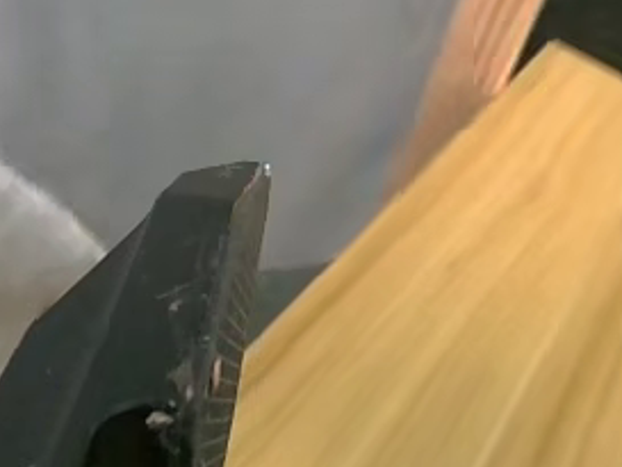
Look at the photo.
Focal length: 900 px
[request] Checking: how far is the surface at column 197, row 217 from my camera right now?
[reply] Roughly 8.1cm
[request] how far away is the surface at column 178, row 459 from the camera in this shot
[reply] Roughly 6.5cm
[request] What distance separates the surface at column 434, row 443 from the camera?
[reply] Roughly 35.4cm
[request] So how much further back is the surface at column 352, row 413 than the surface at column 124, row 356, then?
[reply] Roughly 29.3cm
